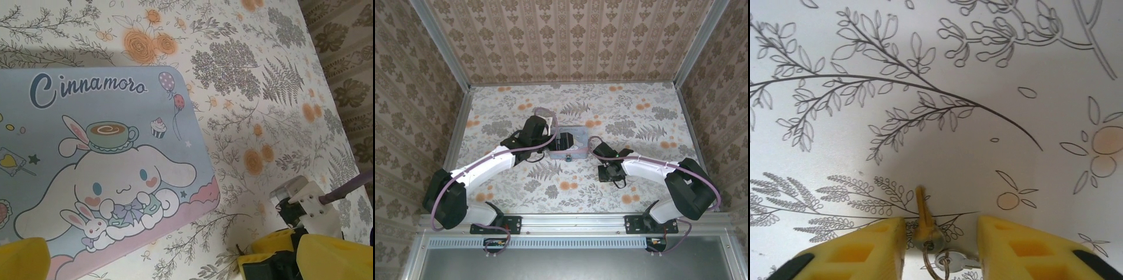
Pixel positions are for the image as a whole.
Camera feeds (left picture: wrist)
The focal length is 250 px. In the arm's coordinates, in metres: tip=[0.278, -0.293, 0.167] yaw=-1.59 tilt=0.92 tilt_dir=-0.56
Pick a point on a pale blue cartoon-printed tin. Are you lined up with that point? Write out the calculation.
Pale blue cartoon-printed tin: at (89, 161)
Spot straight below the gripper: (104, 242)
Error right in the picture ≈ -0.014 m
Error up in the picture ≈ 0.050 m
Picture right, in the arm's axes = (cos(yaw), sin(yaw)) = (cos(-1.59), sin(-1.59)) = (-0.019, -1.000)
Picture up, in the arm's axes = (-sin(yaw), cos(yaw)) = (1.000, -0.019)
Move = error right × picture right + error up × picture up = -0.014 × (-0.019, -1.000) + 0.050 × (1.000, -0.019) = (0.050, 0.013) m
Target = tip + move = (0.278, -0.293) + (0.050, 0.013) = (0.328, -0.280) m
Length of the move = √(0.050² + 0.013²) = 0.052 m
Lined up (within 0.02 m)? 0.052 ≥ 0.02, so no
